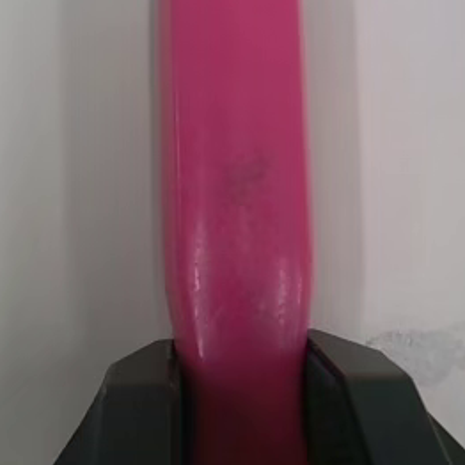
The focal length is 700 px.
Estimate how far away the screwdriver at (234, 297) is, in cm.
9.0
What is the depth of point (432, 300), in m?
0.106
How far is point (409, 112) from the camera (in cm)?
11.1
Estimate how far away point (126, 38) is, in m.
0.113
